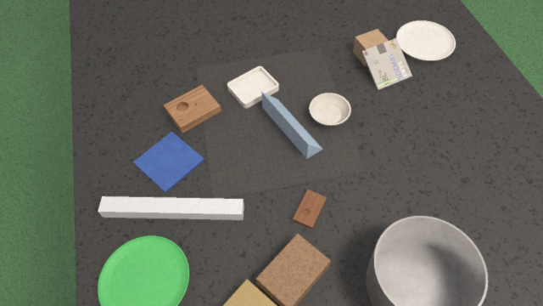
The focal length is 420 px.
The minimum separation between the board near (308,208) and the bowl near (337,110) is 14.0 centimetres.
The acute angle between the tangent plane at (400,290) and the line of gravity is 90°.
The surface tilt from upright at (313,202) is 90°.
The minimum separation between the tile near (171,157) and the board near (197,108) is 1.3 centimetres.
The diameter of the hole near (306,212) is 1.4 centimetres.
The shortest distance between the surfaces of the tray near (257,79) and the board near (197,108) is 4.4 centimetres.
